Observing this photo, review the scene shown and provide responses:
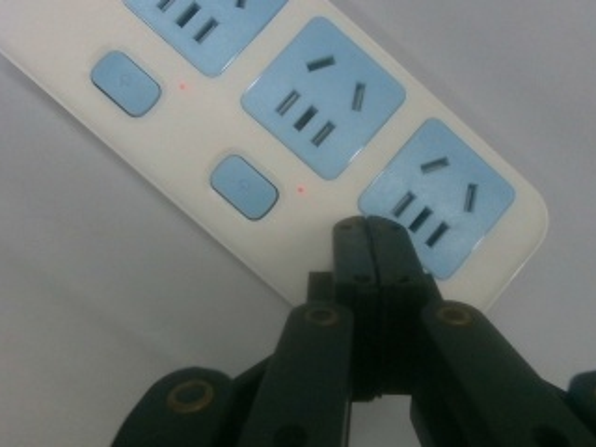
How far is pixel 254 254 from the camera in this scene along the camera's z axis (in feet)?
0.361

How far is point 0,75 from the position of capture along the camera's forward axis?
0.140 metres

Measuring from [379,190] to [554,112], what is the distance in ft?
0.276

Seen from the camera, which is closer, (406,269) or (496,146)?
(406,269)

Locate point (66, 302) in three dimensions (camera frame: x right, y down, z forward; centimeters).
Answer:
(-7.6, 2.6, 13.9)

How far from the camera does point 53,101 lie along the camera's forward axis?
14.0cm

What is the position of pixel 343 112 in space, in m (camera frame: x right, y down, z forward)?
(0.013, -0.030, 0.110)

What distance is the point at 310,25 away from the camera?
111mm

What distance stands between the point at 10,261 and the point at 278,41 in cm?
11.2

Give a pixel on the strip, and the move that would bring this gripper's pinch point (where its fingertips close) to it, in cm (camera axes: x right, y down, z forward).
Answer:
(215, 112), offset (-4.0, -3.8, -0.1)

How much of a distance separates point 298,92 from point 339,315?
0.065 meters

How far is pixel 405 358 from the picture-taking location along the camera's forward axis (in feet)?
0.260

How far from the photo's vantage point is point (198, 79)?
0.363ft

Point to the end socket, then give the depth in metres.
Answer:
(438, 196), 0.110 metres

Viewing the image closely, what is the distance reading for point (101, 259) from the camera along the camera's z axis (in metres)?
0.139

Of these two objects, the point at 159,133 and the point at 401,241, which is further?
the point at 159,133

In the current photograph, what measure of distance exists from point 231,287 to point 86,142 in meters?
0.068

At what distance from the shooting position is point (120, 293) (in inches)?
5.46

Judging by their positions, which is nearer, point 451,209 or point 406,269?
point 406,269
